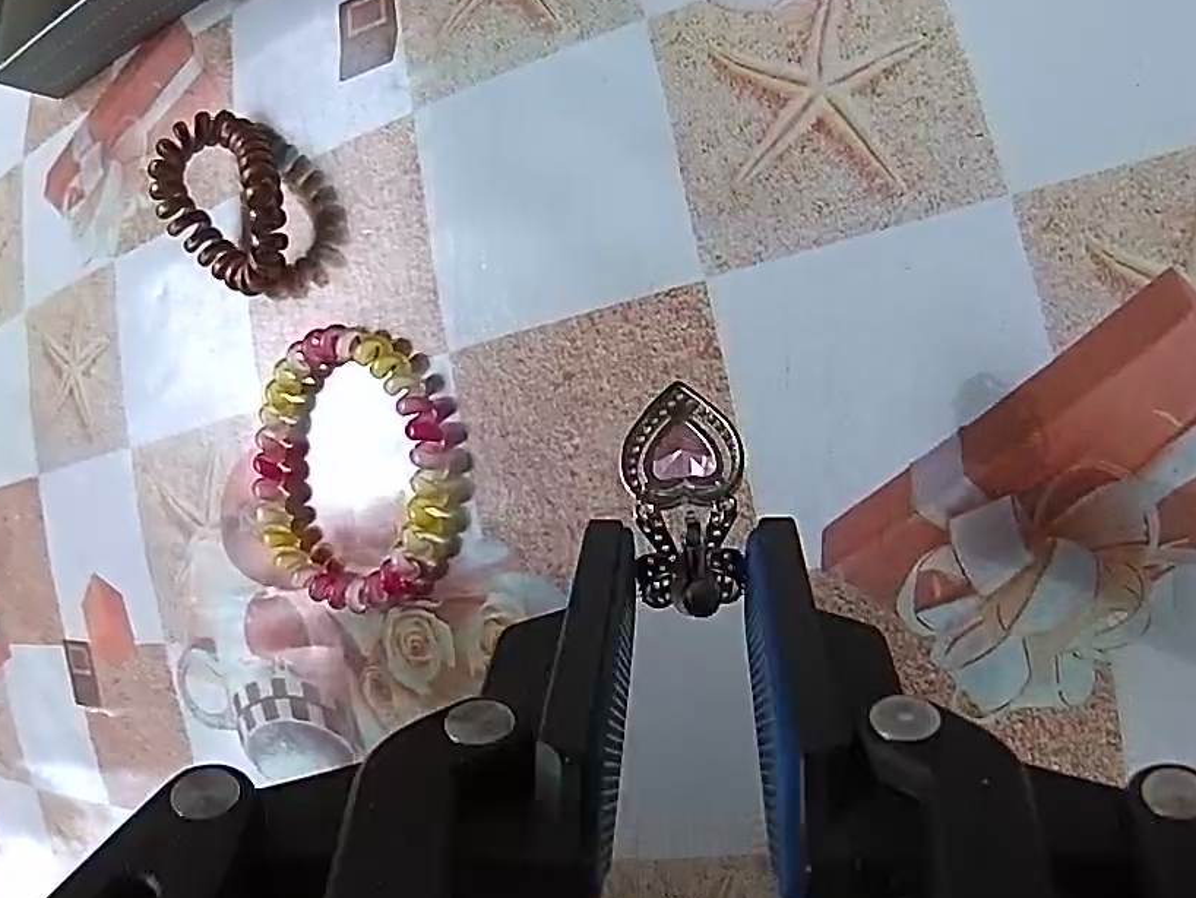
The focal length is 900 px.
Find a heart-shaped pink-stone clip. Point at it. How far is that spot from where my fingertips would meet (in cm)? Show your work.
Where the fingertips would meet: at (689, 572), depth: about 12.9 cm
Heart-shaped pink-stone clip: at (683, 462), depth: about 13.2 cm
Ahead = object depth - fingertip depth = 13.2 - 12.9 = 0.3 cm
Right of the fingertips: about -0.1 cm
Down from the fingertips: about -1.6 cm
Total distance = sqrt(ahead^2 + right^2 + down^2) = sqrt(0.3^2 + (-0.1)^2 + (-1.6)^2) = 1.6 cm
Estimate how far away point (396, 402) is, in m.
0.22
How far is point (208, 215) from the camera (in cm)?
23.2
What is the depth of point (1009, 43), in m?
0.17
